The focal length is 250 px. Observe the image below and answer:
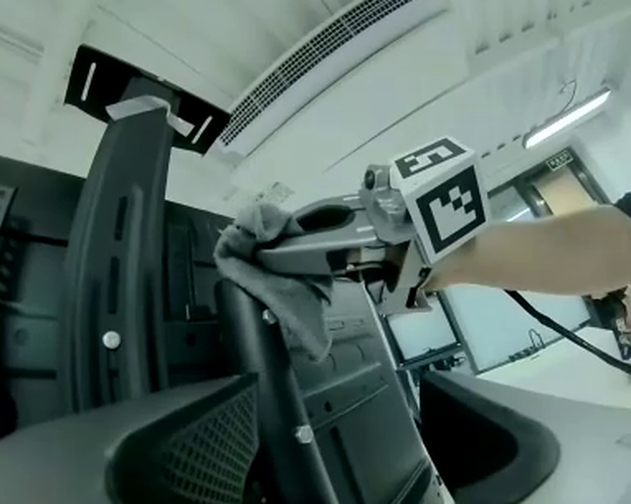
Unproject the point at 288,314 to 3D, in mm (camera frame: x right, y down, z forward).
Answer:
(-22, 51, 199)

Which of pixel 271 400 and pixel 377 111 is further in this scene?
pixel 377 111

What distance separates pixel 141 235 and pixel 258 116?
1245mm

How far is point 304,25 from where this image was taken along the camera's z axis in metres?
1.075

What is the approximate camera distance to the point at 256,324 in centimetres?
18.8

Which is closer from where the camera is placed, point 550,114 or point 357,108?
point 357,108

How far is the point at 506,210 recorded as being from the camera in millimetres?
2899

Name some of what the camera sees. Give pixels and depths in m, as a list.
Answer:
- pole (283,417): 0.159 m

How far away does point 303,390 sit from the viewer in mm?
235

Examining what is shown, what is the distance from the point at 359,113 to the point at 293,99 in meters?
0.415

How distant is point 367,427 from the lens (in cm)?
38.1

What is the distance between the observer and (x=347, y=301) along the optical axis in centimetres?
39.1

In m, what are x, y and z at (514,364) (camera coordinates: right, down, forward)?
(2.349, 1.355, 2.286)

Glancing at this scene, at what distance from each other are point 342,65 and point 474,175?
1285 mm

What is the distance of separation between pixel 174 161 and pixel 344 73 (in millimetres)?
1269

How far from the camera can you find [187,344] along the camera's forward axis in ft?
0.609

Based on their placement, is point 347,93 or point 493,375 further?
point 493,375

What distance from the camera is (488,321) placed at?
2.754 meters
